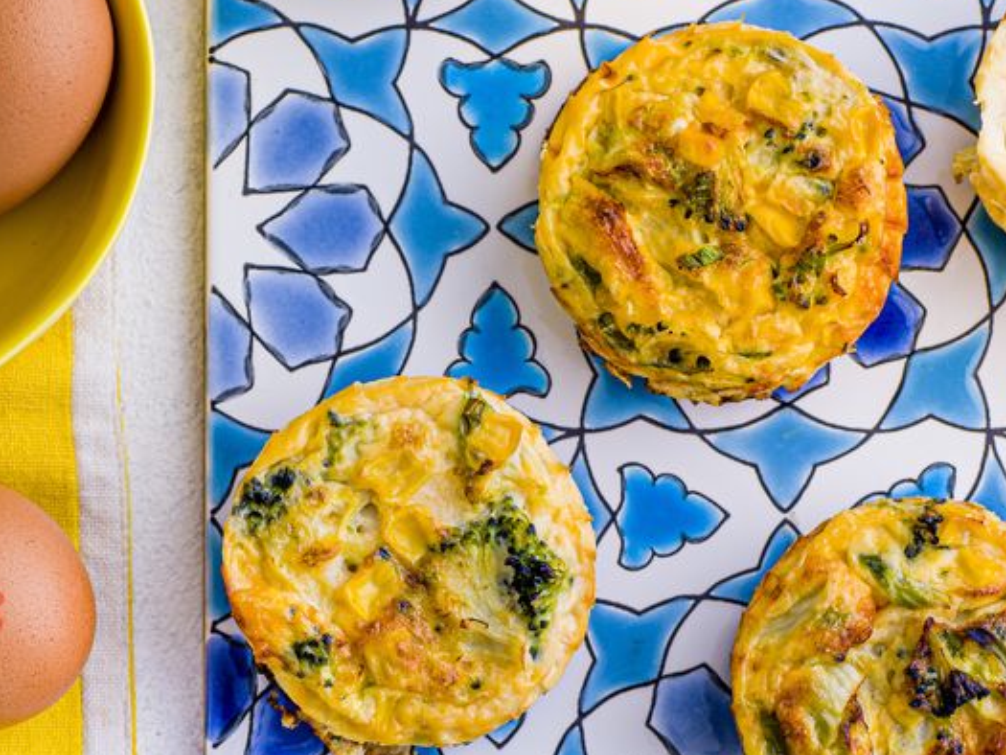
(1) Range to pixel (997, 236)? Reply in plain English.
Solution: 45.1 centimeters.
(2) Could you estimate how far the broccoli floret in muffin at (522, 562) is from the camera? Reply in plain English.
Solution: 42.7 centimeters from the camera.
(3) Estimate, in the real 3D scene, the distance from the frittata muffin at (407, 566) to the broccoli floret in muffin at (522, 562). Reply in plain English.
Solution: Roughly 2.1 centimeters.
